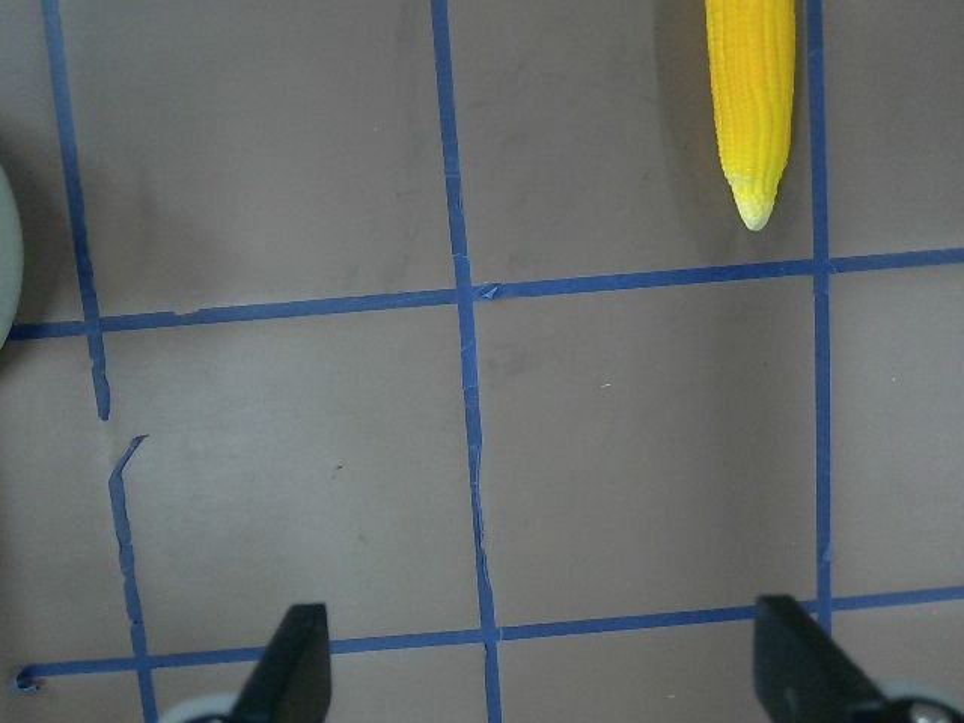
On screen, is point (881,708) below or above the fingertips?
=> Point (881,708) appears below the fingertips in the photo.
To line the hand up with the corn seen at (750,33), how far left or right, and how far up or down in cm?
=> The offset is 13.7 cm to the right and 22.0 cm up.
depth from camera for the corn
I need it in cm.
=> About 39.8 cm.
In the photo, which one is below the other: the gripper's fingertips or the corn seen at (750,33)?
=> In the photo, the gripper's fingertips are below the corn seen at (750,33).
